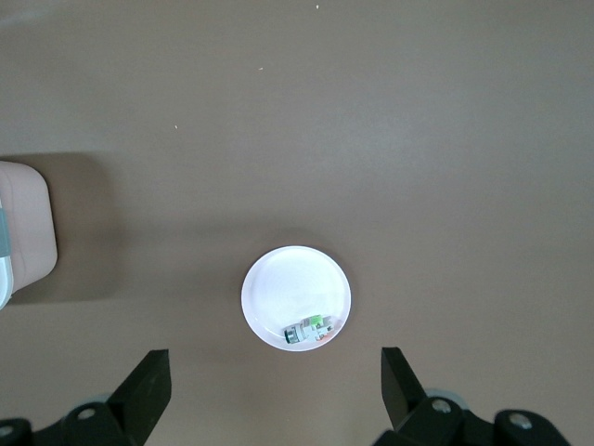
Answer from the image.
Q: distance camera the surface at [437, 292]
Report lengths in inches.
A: In camera coordinates, the surface at [437, 292] has a depth of 24 in.
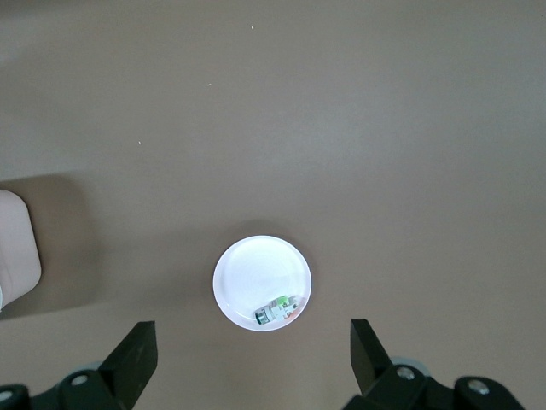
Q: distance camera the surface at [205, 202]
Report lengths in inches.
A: In camera coordinates, the surface at [205, 202] has a depth of 25 in.
